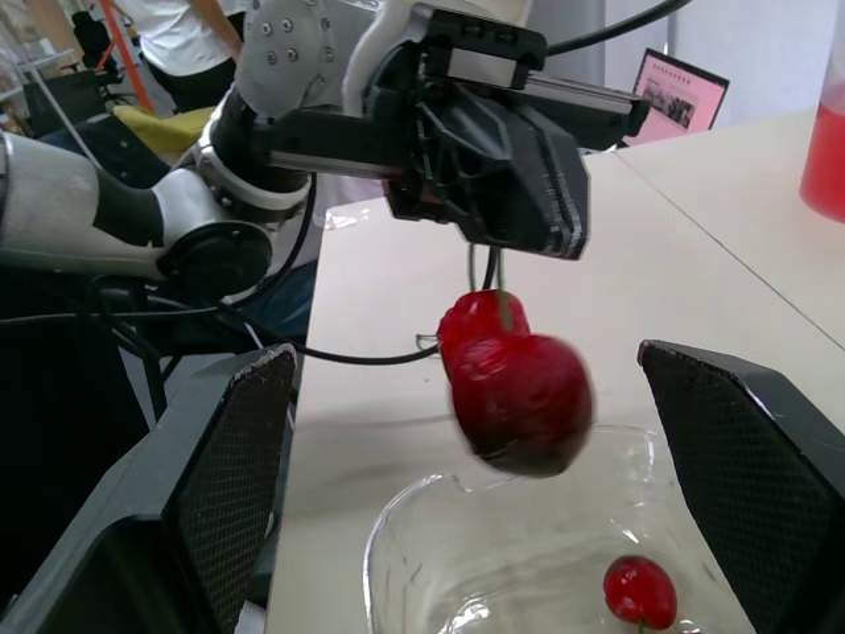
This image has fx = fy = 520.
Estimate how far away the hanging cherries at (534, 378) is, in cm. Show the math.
Physical size: about 2.6 cm
Edges: (452, 398), (585, 367)
Apparent size = sqrt((585 - 452)^2 + (398 - 367)^2) = 137 px
Distance = focal length * physical size / apparent size = 520 * 2.6 / 137 = 9.9 cm
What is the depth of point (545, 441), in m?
0.094
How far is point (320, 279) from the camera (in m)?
0.571
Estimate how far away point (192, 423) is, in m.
0.066
